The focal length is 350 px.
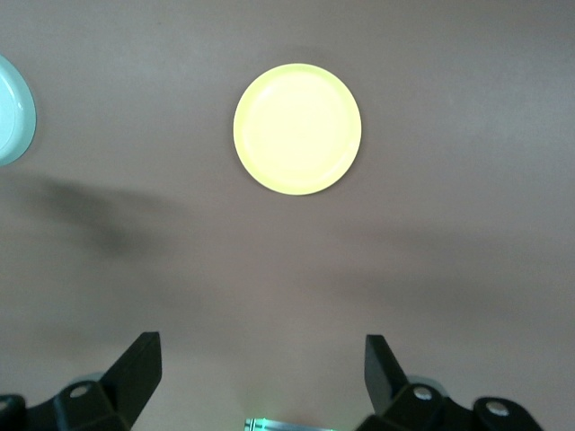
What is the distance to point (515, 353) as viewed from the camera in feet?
1.93

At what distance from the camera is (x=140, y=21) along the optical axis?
1.618ft

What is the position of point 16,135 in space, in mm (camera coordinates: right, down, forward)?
(-410, -123, 517)

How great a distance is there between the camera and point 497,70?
487mm

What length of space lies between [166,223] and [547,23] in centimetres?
62.2

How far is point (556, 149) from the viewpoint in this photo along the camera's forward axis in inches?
19.99

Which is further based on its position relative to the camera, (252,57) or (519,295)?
(519,295)

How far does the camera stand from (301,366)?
0.61 m

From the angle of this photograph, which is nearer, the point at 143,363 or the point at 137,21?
the point at 143,363

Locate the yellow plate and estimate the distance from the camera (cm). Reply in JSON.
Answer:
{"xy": [298, 127], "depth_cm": 51.3}

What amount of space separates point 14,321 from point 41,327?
4.9 centimetres

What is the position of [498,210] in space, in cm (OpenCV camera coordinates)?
(32.2, -1.0, 53.3)

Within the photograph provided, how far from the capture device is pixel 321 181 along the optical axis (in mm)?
525

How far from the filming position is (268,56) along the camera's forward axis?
496mm

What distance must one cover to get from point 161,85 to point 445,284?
54.1 centimetres

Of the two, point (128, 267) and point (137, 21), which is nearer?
point (137, 21)

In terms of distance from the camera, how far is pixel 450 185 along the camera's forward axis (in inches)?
20.76

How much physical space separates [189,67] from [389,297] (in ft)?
1.56
